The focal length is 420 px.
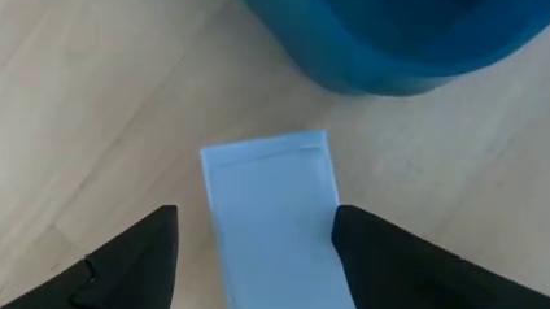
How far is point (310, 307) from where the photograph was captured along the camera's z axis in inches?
4.40

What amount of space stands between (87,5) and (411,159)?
114 millimetres

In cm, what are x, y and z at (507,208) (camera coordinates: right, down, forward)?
(6.8, 1.6, 13.2)

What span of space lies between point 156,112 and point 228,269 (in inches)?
2.14

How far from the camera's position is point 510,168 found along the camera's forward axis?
133 mm

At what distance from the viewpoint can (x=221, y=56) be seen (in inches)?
5.22

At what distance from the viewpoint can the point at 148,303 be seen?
0.075 m

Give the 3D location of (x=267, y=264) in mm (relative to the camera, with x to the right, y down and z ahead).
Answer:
(-2, 29, 112)

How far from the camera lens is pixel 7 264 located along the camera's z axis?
0.414 feet

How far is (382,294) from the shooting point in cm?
8.6

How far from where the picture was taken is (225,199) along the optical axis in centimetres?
11.2

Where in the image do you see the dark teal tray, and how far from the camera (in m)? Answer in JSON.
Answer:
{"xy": [422, 11], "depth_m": 0.132}

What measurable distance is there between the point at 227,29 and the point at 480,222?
96 millimetres

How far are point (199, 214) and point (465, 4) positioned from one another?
0.102 meters

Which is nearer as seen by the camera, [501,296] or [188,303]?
[501,296]

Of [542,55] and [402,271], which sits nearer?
[402,271]

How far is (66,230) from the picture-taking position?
5.02 inches
